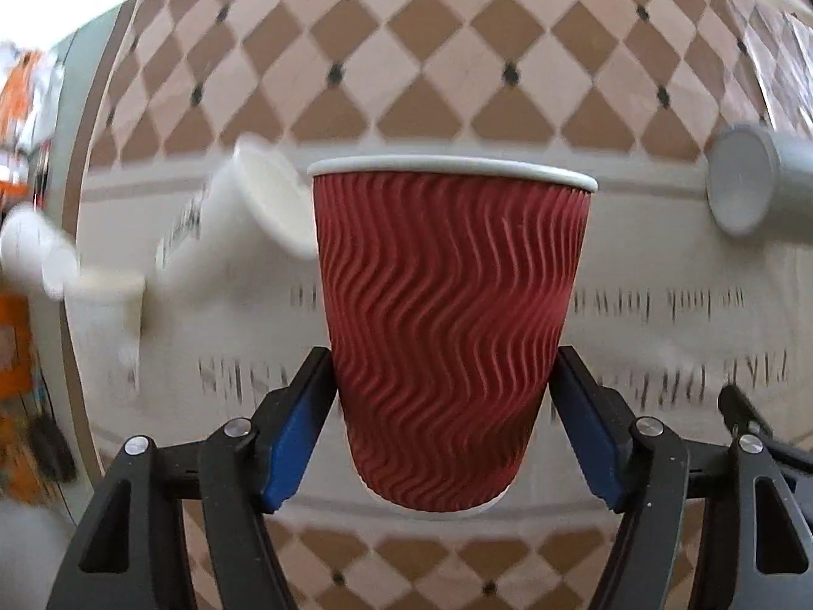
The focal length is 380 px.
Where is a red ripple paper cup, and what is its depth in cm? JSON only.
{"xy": [450, 260], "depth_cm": 7.3}
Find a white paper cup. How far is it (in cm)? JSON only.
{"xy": [253, 219], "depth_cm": 16.5}
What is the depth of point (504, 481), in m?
0.099
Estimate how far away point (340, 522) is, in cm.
21.9
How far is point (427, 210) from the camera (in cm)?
7.1
